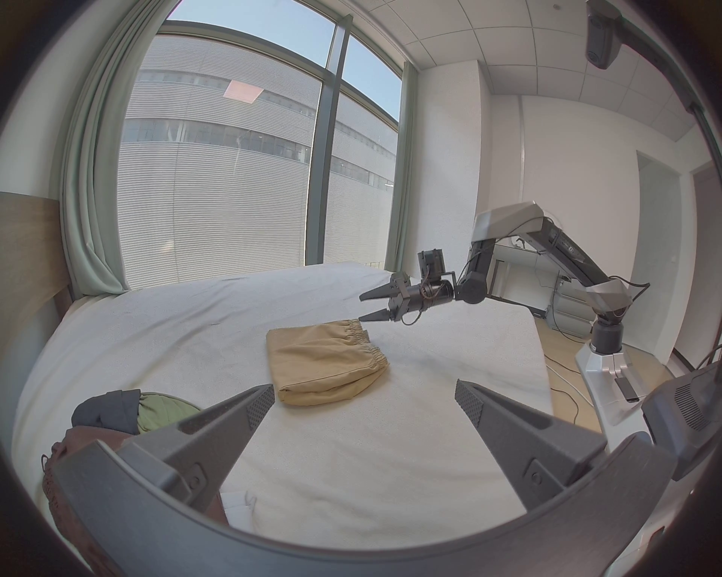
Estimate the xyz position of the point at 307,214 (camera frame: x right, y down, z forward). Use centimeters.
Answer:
(-42.4, -59.8, 147.2)

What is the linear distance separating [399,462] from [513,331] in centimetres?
70.4

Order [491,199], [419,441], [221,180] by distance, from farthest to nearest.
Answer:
[491,199], [221,180], [419,441]

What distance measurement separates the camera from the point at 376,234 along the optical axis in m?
2.09

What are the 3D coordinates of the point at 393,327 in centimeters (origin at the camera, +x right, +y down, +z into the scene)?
(10.7, 12.6, 61.8)

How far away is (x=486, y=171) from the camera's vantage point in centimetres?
173.7

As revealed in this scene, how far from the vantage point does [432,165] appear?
1.78m

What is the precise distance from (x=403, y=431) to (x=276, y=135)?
66.39 inches

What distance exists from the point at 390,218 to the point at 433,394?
192.2 cm

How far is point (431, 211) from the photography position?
1.90 meters

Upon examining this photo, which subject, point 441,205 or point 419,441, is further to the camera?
point 441,205

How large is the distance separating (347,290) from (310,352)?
0.57 m

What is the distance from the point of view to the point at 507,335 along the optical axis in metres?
0.61

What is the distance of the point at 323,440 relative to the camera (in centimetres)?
24.9

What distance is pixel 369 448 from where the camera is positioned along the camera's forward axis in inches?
9.55

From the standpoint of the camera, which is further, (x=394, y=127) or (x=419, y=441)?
(x=394, y=127)

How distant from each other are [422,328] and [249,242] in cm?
120.0

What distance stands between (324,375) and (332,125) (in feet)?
5.58

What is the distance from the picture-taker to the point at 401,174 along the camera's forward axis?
1.84 meters

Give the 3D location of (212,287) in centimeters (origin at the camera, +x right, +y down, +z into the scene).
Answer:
(-69.8, -0.5, 78.2)

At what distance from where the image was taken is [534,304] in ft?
6.37

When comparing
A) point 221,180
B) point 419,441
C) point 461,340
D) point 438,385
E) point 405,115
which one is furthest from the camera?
point 405,115

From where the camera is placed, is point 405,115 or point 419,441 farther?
point 405,115
